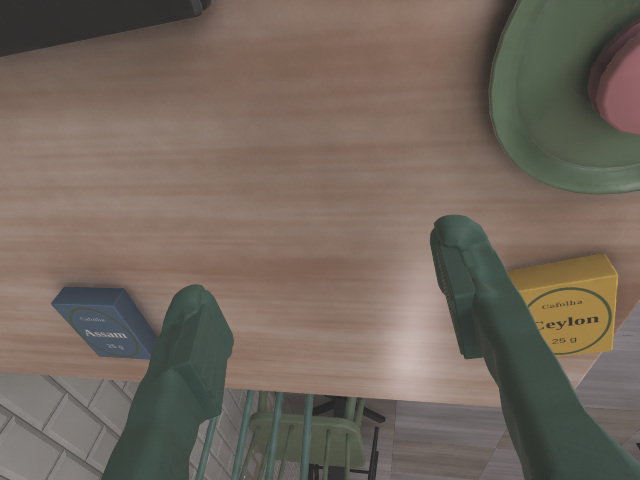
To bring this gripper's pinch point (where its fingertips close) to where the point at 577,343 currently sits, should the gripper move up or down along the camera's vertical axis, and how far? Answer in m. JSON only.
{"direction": "down", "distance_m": 0.057}

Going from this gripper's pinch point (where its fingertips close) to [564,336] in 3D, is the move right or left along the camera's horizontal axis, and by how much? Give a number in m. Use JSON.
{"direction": "right", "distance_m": 0.170}

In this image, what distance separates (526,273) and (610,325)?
68mm

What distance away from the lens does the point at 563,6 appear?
14.5 cm

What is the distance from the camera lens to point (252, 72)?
187mm

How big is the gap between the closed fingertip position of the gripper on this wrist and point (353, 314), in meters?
0.18

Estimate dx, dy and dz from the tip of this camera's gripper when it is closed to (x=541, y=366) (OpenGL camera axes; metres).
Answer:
(0.039, -0.006, 0.065)

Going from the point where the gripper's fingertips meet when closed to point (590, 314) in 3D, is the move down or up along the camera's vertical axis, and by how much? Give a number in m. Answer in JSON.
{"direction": "down", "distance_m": 0.032}

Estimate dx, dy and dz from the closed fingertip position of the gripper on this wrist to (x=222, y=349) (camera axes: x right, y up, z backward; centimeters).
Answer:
(-3.6, -2.1, 0.5)

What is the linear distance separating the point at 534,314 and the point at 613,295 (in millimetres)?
45

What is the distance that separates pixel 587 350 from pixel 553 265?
0.270 feet

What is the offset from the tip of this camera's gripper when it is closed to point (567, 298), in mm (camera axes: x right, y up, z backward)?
(155, -20, -105)

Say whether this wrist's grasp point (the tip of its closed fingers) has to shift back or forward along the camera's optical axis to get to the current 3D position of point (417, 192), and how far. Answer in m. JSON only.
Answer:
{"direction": "forward", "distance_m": 0.088}

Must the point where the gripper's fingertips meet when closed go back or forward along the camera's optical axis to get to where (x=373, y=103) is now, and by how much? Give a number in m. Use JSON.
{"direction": "forward", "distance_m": 0.056}

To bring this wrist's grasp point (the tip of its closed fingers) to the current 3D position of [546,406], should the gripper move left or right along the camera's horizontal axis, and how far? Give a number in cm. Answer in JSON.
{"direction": "right", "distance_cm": 3.6}

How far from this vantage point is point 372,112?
19.3 centimetres

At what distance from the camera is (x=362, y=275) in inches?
10.91

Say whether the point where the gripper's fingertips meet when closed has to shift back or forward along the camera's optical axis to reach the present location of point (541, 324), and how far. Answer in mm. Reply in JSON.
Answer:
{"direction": "forward", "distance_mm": 125}

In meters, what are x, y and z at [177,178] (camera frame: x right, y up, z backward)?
(-0.090, 0.039, -0.237)

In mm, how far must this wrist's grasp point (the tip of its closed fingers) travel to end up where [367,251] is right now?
130
